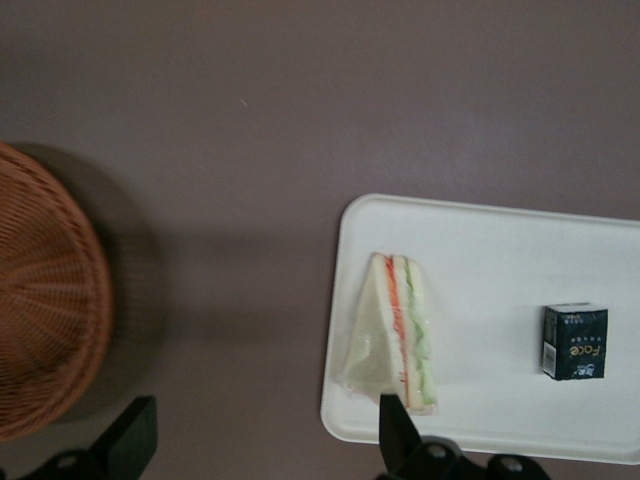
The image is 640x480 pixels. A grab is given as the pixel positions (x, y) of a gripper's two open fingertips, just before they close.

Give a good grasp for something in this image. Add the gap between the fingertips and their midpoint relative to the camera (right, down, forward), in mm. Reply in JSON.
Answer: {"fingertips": [[530, 326], [610, 312]], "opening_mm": 84, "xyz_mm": [259, 78, 403]}

